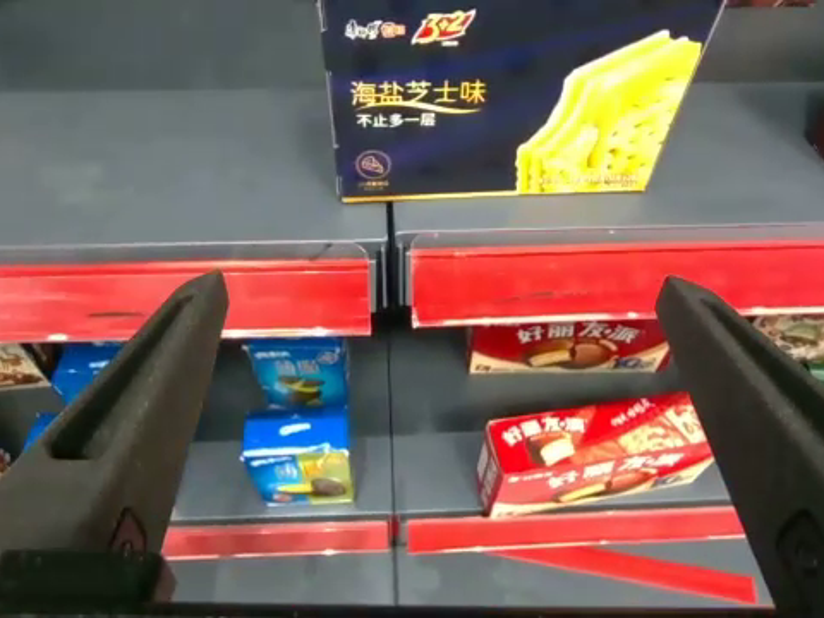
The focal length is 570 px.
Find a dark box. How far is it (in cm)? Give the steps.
Location: (505, 96)
Endpoints: (332, 100), (680, 100)
Size in the image = 680 - 332 = 348 px
Actual size ≈ 16.2 cm
Distance from the camera = focal length · actual size / size in the image = 570 · 16.2 / 348 = 26.5 cm
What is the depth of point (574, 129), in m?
0.28
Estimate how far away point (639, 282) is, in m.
0.30
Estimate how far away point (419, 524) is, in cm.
61.0
